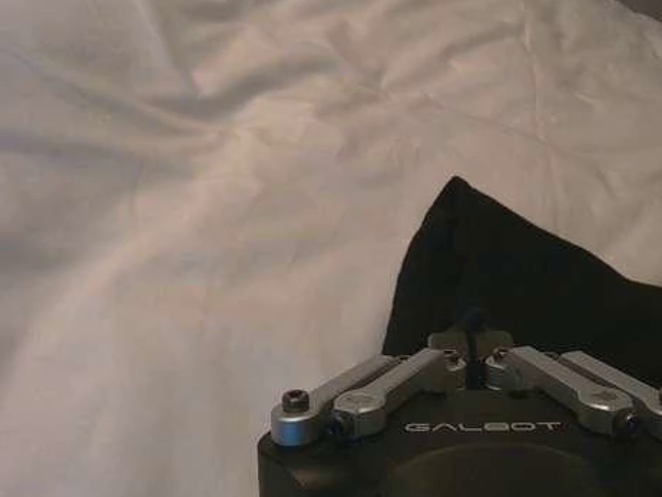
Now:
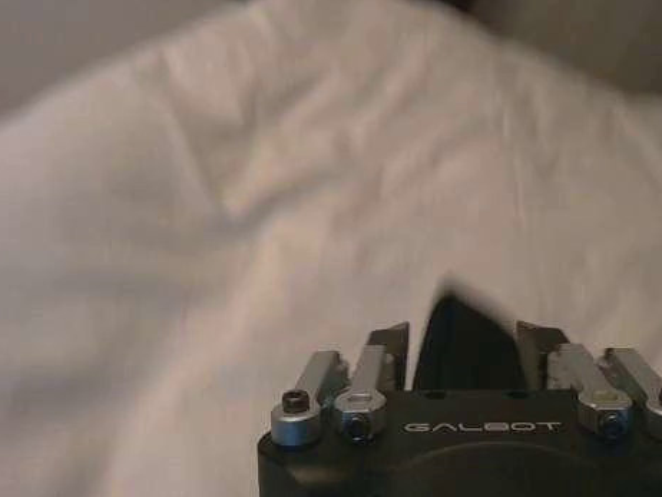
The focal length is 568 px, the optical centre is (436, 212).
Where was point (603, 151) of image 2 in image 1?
[633, 69]
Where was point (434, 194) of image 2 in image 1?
[442, 93]
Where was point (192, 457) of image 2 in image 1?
[124, 346]
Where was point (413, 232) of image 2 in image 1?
[413, 128]
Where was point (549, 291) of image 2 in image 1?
[565, 200]
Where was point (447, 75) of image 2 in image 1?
out of view
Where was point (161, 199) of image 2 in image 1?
[115, 66]
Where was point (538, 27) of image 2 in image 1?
out of view
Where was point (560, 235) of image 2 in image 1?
[581, 146]
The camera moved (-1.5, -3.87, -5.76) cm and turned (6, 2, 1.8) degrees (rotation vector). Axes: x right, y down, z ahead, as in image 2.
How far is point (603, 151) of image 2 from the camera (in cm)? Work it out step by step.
Same point in image 1: (633, 69)
Lens distortion: small
Without the rotation = (633, 69) rotated by (-6, -2, -1.8) degrees = (604, 126)
Disparity in y = 126 - 151 = -25 px
Pixels from centre = 126 - 212 = -86 px
Depth = (focal length * move down - pixels from centre * move ahead) / disparity = (568 * (-3.87) - (-86) * (-5.76)) / (-25) = (-2198.16 - 495.36) / (-25) = -2693.52 / (-25) = 107.7 cm
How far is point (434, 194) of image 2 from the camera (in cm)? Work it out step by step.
Same point in image 1: (442, 93)
Lens distortion: small
Without the rotation = (442, 93) rotated by (-6, -2, -1.8) degrees = (419, 154)
Disparity in y = 154 - 194 = -40 px
Pixels from centre = 154 - 212 = -58 px
Depth = (focal length * move down - pixels from centre * move ahead) / disparity = (568 * (-3.87) - (-58) * (-5.76)) / (-40) = (-2198.16 - 334.08) / (-40) = -2532.24 / (-40) = 63.3 cm
